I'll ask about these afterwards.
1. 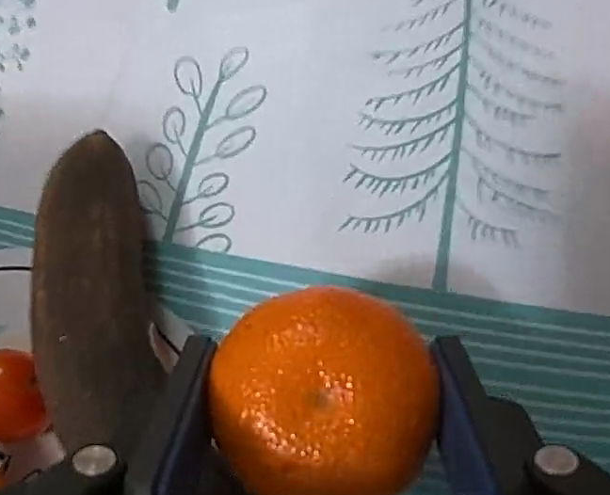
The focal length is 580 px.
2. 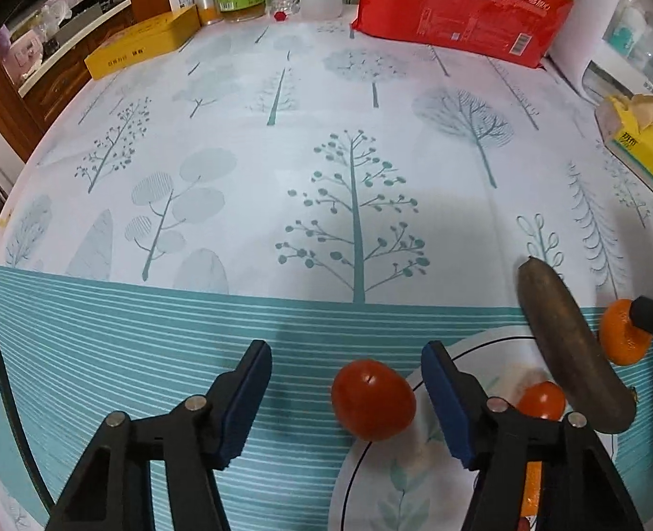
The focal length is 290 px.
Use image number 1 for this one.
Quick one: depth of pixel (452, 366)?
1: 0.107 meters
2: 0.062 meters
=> 1
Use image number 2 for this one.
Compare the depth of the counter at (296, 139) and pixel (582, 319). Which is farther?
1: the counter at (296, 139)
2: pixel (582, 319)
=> 1
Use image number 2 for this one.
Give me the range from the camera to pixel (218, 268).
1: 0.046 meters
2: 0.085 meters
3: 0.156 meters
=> 3
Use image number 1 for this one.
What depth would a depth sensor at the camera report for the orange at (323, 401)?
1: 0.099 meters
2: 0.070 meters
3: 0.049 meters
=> 1
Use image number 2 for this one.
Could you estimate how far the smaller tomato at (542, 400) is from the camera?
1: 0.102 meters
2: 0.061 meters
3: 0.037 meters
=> 1
